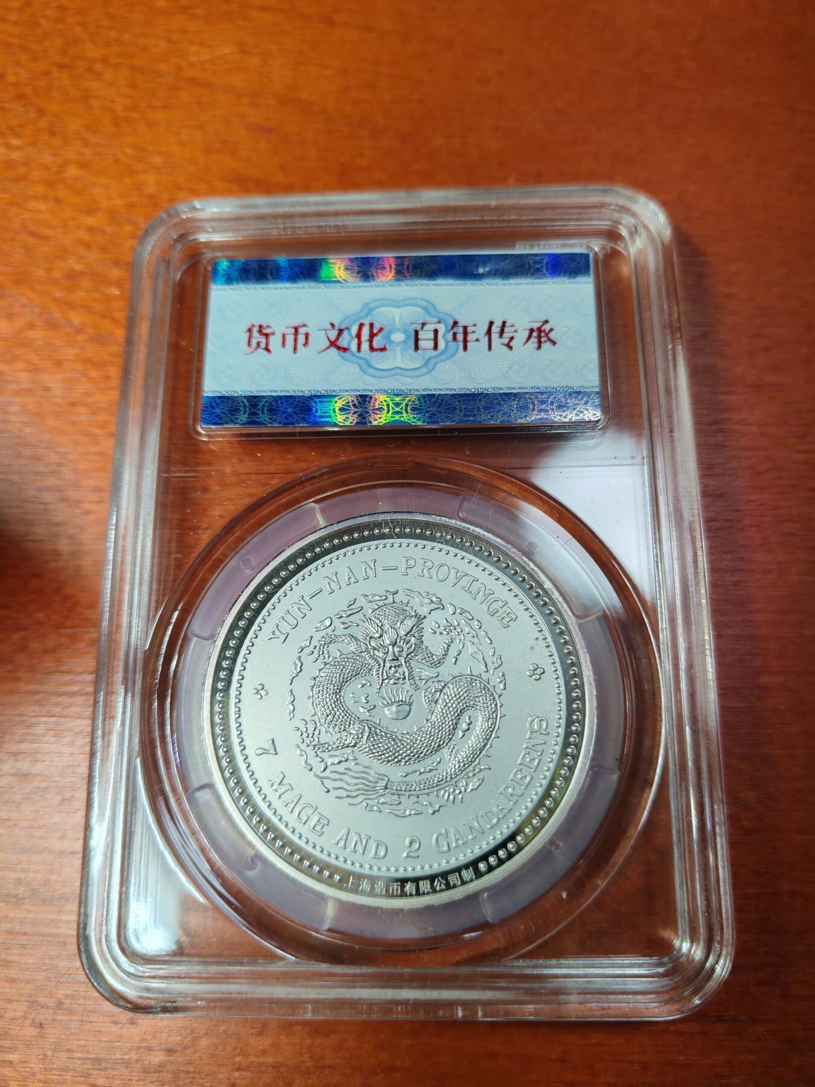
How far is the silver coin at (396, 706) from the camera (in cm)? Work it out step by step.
Opposite edges: (396, 518), (396, 898)
Real size: about 3.9 cm
Size in the image = 898 - 518 = 380 px
Focal length: about 850 px
Distance = focal length * real size / size in the image = 850 * 3.9 / 380 = 8.7 cm
